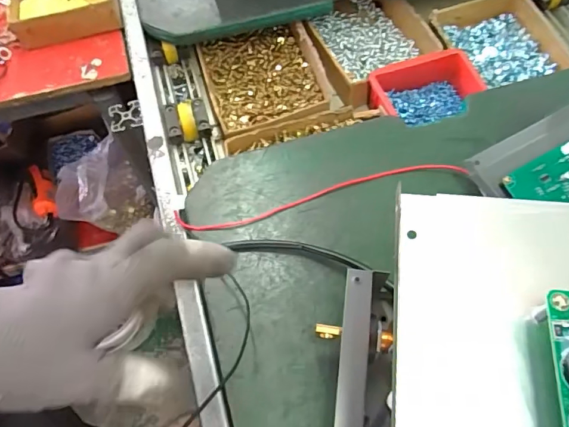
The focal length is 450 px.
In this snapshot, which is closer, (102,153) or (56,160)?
(102,153)

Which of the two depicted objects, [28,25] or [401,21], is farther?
[401,21]

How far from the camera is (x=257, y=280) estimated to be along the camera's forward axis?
42.7 centimetres

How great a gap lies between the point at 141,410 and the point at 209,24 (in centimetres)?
92.4

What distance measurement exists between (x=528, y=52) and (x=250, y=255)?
49.9cm

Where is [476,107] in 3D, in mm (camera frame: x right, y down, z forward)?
(218, -120, 510)

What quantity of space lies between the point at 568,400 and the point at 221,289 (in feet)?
1.000

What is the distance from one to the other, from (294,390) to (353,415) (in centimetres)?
6.5

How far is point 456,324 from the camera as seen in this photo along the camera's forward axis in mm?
214

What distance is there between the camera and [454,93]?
2.018 feet

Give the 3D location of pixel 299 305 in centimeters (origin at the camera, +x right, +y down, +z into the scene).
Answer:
(1.4, 8.5, 41.4)

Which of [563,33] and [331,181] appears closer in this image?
[331,181]

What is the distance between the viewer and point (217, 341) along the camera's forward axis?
40.2cm

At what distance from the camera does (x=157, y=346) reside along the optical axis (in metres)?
1.157

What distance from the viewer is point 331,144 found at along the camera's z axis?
0.499 m

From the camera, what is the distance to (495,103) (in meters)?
0.509

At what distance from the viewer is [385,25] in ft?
2.244

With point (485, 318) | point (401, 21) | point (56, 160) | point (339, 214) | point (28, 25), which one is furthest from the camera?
point (56, 160)

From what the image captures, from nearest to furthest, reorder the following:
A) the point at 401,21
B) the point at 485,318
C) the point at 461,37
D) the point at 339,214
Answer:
the point at 485,318
the point at 339,214
the point at 461,37
the point at 401,21

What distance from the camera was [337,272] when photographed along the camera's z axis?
0.429 metres

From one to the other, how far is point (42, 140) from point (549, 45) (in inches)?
37.02

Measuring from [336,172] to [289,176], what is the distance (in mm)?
50

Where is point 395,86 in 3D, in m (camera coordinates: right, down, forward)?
(0.148, -0.171, 0.602)
